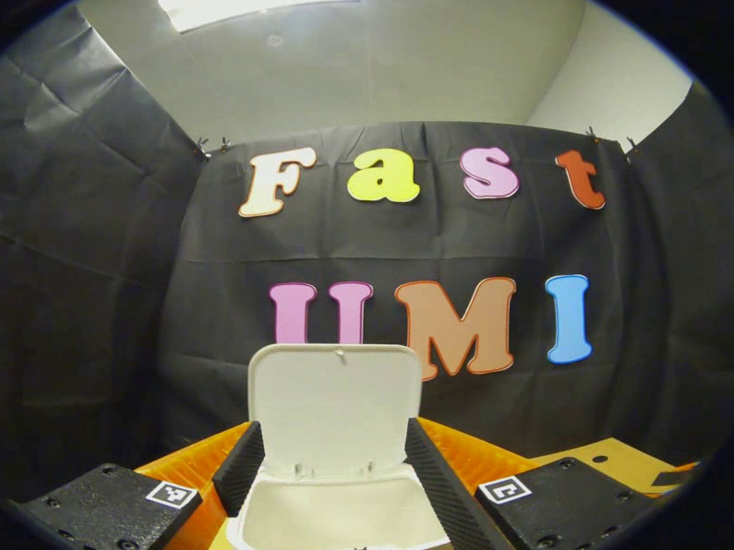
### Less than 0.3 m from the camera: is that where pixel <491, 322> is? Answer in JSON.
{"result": false}

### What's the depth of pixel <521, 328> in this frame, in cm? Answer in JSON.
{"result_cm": 70.3}

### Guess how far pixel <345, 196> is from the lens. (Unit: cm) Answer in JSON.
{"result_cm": 87.5}

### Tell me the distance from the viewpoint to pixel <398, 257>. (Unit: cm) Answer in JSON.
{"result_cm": 78.8}

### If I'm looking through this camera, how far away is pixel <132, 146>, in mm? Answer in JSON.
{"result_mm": 547}

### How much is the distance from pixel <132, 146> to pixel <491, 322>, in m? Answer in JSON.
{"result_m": 1.135}

